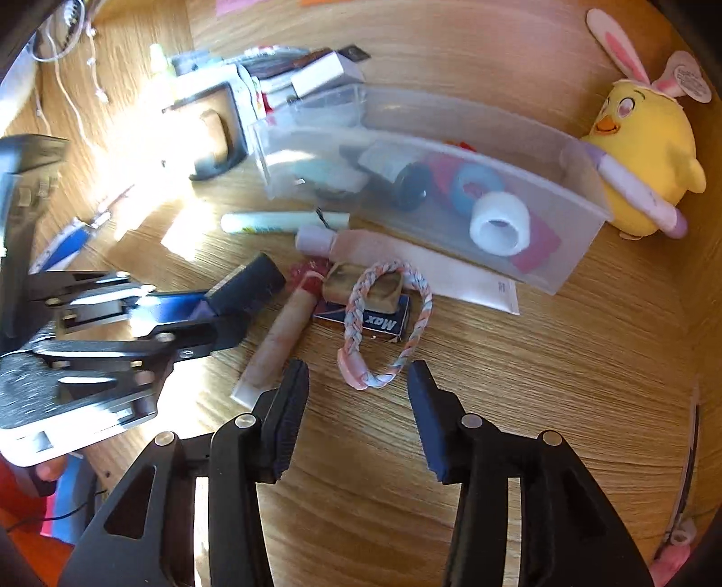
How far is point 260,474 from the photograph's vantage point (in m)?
0.062

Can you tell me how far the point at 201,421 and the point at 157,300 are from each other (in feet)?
0.224

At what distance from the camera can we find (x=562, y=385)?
11.8 centimetres

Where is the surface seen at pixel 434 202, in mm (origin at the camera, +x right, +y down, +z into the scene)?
(48, -60, 160)

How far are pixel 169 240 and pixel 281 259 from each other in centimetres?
13.6

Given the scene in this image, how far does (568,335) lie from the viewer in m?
0.135

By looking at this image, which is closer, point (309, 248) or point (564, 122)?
point (309, 248)

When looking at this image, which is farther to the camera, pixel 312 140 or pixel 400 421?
pixel 312 140

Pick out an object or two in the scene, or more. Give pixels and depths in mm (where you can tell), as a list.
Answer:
- braided pink-and-white bracelet (384, 320)
- tan block (384, 292): 143 mm

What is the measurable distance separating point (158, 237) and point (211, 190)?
8.6cm

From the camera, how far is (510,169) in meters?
0.114

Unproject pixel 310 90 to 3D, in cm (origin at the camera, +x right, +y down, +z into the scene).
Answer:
(-5.8, -26.7, 27.8)

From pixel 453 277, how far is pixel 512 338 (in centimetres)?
5.1

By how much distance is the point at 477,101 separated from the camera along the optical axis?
27.2cm

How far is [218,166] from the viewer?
0.279 m

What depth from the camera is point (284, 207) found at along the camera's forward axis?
0.758 ft

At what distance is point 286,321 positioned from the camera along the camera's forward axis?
14.1cm

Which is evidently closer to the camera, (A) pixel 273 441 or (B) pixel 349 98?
(A) pixel 273 441
